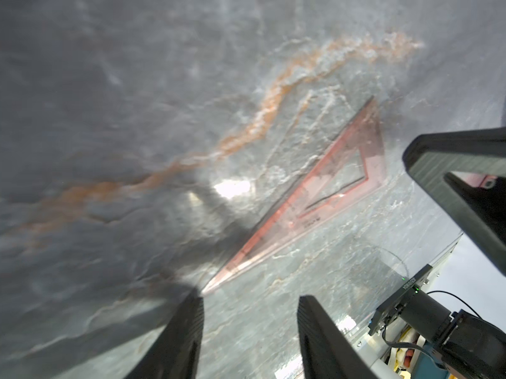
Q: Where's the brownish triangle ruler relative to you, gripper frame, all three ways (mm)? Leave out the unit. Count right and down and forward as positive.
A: [+33, -27, +35]
